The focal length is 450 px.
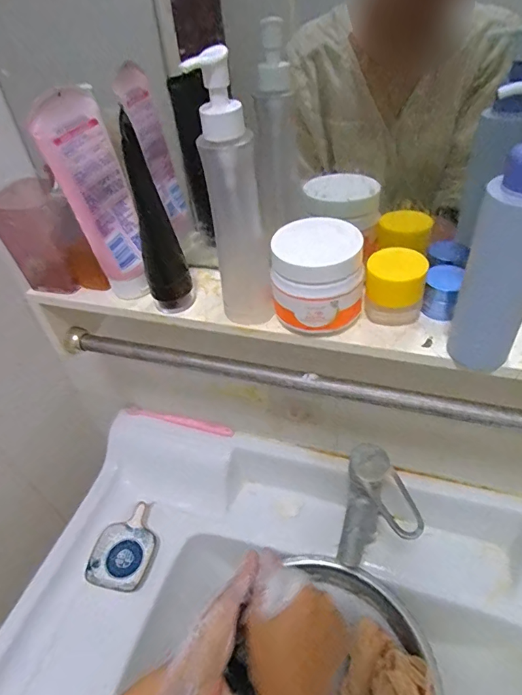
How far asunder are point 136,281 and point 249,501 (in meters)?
0.391

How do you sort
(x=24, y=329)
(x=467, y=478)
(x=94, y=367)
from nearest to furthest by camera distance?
(x=467, y=478) → (x=24, y=329) → (x=94, y=367)

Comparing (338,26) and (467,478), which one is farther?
(338,26)

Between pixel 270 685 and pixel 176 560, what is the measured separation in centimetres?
33.8

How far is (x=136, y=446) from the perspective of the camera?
698mm

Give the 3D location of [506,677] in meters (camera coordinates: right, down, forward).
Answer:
(0.283, 0.380, 0.519)

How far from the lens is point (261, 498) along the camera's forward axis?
0.664m

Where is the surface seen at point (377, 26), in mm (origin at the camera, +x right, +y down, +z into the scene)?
(185, -509, 714)

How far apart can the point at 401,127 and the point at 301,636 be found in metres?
0.760

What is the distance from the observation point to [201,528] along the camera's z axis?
655 millimetres

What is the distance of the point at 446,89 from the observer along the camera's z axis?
0.717m

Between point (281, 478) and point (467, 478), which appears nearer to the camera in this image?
point (467, 478)

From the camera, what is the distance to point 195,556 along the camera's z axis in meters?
0.641

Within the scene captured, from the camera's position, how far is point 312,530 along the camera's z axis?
0.629 metres

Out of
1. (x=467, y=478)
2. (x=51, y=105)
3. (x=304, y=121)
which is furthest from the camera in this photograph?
(x=304, y=121)

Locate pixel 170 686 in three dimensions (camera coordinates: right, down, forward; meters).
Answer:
(-0.067, 0.251, 0.333)

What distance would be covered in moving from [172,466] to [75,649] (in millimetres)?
256

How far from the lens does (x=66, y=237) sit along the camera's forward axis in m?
0.409

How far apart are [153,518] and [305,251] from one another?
1.628 feet

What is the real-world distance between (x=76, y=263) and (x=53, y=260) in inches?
0.93

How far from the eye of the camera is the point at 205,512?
2.175ft

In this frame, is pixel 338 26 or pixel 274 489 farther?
pixel 338 26

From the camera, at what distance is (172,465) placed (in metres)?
0.686
